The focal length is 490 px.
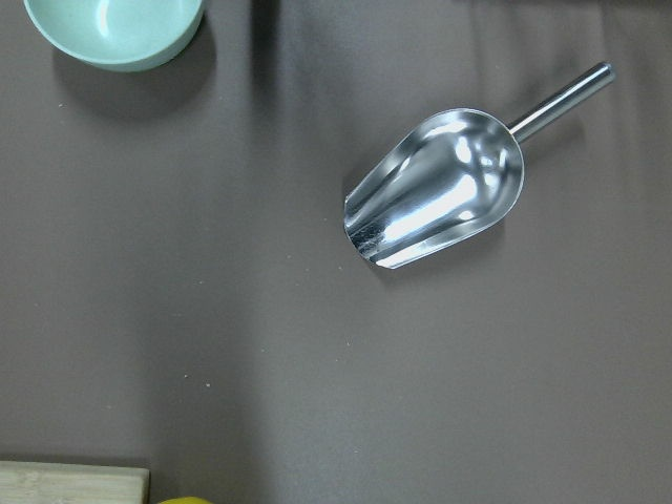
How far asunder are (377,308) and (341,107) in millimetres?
172

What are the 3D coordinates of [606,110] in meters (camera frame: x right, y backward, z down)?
(0.234, -0.422, -0.122)

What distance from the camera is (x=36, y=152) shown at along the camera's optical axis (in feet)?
1.30

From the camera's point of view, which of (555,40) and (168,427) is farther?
(555,40)

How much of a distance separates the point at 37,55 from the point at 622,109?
1.640 ft

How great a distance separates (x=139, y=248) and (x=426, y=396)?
0.26 meters

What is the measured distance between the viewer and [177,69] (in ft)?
1.33

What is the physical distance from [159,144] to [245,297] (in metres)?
0.15

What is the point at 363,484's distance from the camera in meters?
0.39

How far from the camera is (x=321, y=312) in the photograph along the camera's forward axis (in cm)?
39.8

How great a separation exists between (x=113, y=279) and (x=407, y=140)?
26.0cm

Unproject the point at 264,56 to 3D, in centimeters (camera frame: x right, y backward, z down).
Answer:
(-6.2, -41.1, -16.5)

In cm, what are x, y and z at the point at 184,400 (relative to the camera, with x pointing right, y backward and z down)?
(-12.2, -38.8, 12.0)

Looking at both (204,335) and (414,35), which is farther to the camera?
(414,35)

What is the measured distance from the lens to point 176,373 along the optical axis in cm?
38.9

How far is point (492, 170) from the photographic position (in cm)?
38.0

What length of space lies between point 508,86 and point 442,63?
6.1 centimetres

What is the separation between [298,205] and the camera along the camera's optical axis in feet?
1.32

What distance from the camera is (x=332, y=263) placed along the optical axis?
40.1 cm

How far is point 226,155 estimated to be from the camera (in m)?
0.40
